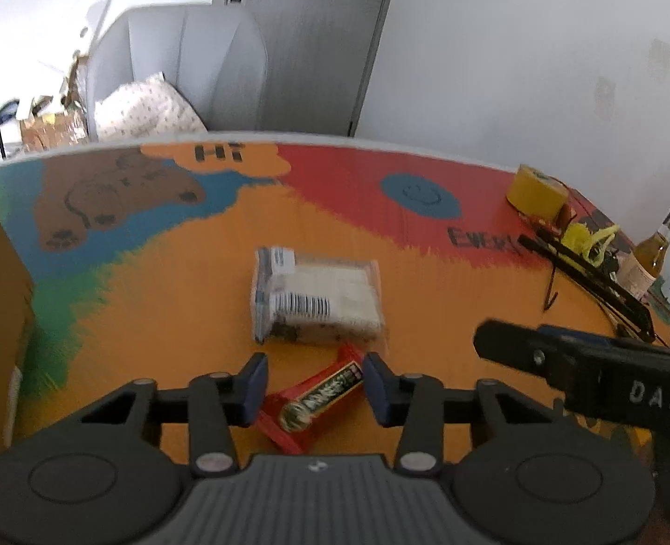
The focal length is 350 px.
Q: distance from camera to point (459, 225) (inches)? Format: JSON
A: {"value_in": 13.4}
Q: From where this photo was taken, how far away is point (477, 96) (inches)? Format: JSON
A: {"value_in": 39.5}
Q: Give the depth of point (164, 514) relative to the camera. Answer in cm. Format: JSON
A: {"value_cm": 4.1}
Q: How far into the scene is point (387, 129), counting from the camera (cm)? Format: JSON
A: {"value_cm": 162.2}
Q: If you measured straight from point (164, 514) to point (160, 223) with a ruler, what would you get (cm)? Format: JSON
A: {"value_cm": 24.1}
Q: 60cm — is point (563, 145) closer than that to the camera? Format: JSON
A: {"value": false}
